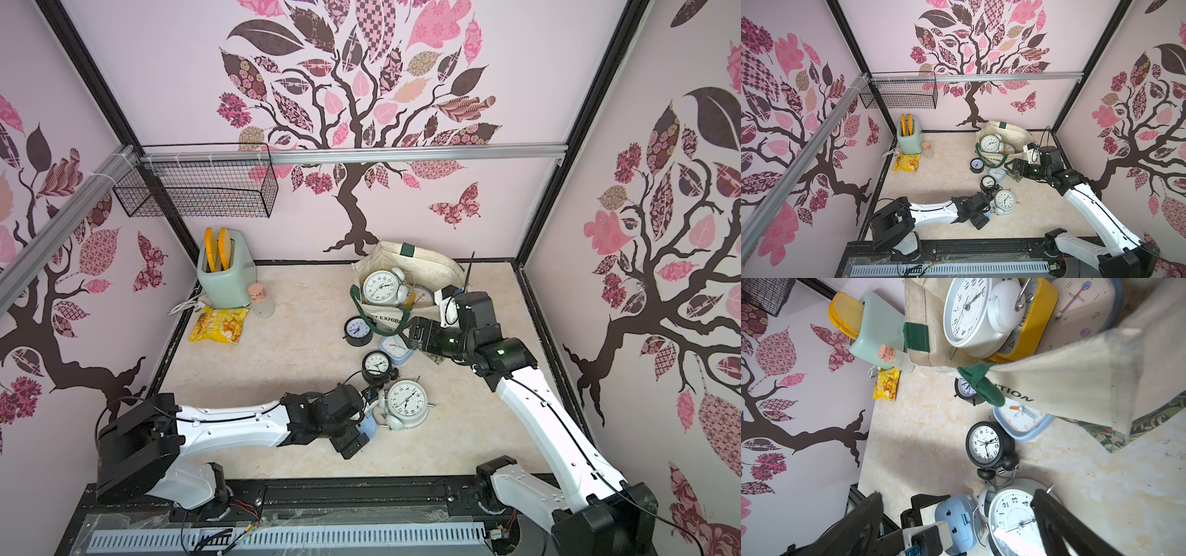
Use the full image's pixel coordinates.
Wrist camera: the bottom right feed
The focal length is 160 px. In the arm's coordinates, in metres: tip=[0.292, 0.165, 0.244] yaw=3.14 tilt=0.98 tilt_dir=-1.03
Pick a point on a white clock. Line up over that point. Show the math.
White clock: pixel (969, 314)
Spot straight below the gripper: (1041, 479)
Error right in the picture ≈ -0.026 m
Error up in the picture ≈ 0.210 m
Picture right, in the arm's axes = (cos(yaw), sin(yaw)) = (cos(3.14), sin(3.14)) = (-1.000, 0.002)
Picture up, in the arm's axes = (-sin(yaw), cos(yaw)) = (-0.002, -1.000)
Move = error right · picture right + error up · picture up = -0.026 · (-1.000, 0.002) + 0.210 · (-0.002, -1.000) = (0.026, -0.210) m
Goal = tip + move = (0.292, 0.165) + (0.026, -0.210) = (0.318, -0.045) m
Length of the move = √(0.026² + (-0.210)²) = 0.212 m
Already lined up (within 0.02 m)? 0.212 ≥ 0.02, so no
